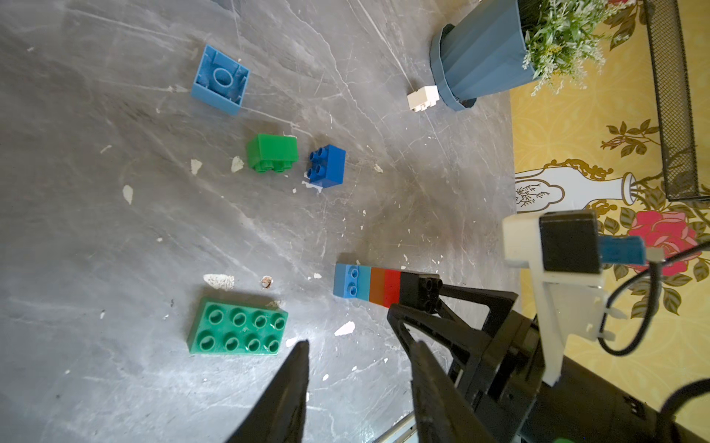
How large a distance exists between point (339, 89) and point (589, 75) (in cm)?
67.0

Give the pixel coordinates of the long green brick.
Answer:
(237, 326)

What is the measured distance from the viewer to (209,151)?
0.194 metres

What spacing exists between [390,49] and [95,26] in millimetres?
304

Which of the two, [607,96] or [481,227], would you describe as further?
[607,96]

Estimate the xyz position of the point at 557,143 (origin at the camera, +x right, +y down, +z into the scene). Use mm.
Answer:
(511, -170, 629)

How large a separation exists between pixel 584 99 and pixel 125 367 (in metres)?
0.890

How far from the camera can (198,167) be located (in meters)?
0.189

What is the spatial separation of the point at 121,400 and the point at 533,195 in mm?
819

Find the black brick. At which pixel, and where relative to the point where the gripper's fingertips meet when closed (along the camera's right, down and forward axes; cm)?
(409, 285), offset (4.5, 0.6, 11.7)

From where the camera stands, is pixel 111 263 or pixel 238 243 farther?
pixel 238 243

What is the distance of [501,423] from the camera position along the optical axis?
0.448 ft

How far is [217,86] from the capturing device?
0.184 metres

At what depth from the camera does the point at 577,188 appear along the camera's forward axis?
600 mm

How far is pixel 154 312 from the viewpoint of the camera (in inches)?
6.59

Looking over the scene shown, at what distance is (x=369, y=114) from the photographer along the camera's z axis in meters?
0.311

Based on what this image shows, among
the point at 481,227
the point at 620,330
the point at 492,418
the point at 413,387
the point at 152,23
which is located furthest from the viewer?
the point at 620,330

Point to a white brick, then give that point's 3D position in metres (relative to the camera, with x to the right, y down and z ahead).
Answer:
(422,98), at (0.093, -0.154, 0.348)

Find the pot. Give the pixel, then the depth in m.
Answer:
[480,50], 0.357 m

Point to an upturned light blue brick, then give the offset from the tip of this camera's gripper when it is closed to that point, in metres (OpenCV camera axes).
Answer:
[220, 78], offset (-0.103, -0.147, 0.092)

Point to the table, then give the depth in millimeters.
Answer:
[115,230], 157 millimeters

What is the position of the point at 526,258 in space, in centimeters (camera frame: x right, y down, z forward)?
(9.2, 2.2, 13.5)

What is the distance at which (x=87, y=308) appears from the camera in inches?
5.83
